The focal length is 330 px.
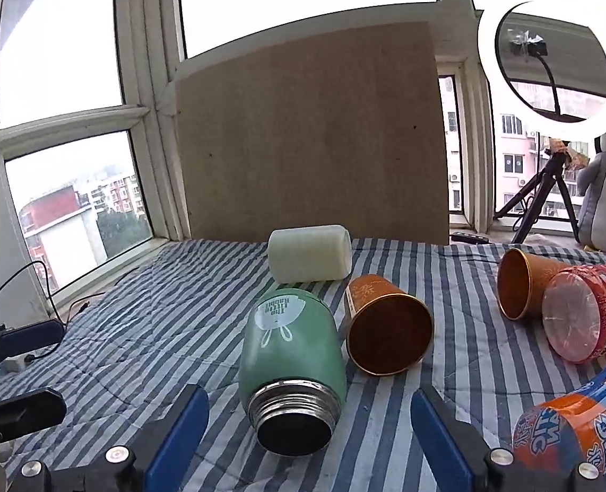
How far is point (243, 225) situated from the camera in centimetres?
68.1

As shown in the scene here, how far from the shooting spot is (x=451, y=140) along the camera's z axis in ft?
1.906

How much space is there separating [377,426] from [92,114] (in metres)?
0.764

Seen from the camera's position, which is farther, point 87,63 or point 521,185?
point 87,63

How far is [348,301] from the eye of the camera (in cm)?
29.5

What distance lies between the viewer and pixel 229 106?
63.2cm

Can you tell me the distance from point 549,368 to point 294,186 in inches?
20.17

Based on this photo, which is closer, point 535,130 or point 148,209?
point 535,130

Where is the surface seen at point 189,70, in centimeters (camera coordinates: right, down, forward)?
(-27.0, -43.5, 67.9)

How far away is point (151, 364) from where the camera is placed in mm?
309

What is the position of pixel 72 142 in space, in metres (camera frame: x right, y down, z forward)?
(-0.519, -0.263, 0.590)

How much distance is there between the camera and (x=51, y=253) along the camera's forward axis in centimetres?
55.1

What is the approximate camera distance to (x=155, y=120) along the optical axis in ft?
2.440

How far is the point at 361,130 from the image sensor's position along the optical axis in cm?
54.4

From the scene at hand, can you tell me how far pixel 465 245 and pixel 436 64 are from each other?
340mm

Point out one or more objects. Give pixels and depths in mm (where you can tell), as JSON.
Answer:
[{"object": "wooden board", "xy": [312, 136], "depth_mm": 581}, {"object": "red-labelled jar", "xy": [594, 311]}, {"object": "cream cylinder", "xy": [310, 253], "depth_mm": 406}, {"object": "blue-orange bottle", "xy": [594, 417]}]

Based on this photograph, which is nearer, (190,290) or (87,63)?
(190,290)

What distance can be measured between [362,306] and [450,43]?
20.52 inches
